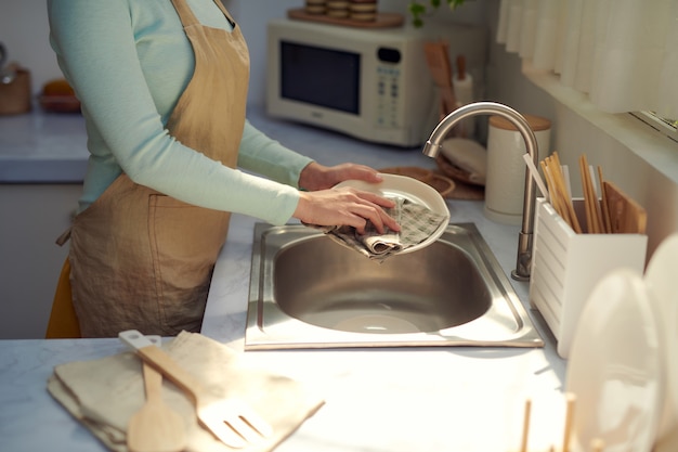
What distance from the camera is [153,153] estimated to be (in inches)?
48.2

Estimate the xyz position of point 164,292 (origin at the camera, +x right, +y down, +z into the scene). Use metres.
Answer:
(-0.28, 0.11, 1.45)

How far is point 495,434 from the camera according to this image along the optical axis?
98cm

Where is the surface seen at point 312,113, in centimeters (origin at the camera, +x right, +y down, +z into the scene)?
(-7, -30, 237)

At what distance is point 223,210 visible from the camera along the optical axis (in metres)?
1.40

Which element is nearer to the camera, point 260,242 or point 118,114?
point 118,114

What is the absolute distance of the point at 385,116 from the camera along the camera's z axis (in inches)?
86.7

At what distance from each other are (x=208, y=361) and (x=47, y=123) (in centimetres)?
158

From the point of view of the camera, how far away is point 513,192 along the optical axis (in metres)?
1.69

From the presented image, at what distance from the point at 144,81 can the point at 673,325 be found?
74 cm

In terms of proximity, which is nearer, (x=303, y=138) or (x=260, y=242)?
(x=260, y=242)

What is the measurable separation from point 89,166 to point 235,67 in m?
0.30

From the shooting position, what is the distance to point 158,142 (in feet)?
4.03

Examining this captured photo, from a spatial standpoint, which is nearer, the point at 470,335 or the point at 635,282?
the point at 635,282

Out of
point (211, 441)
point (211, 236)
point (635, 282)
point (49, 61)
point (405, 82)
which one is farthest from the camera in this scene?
point (49, 61)

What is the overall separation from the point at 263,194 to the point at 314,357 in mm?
259

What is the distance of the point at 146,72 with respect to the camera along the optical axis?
1.29 m

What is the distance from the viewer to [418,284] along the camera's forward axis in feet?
5.51

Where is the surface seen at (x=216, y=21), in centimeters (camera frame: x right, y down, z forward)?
(-19, -32, 140)

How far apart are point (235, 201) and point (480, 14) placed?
4.56 ft

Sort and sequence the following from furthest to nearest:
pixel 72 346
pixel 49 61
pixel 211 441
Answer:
pixel 49 61, pixel 72 346, pixel 211 441

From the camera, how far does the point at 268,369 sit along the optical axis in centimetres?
110

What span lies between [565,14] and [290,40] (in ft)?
3.06
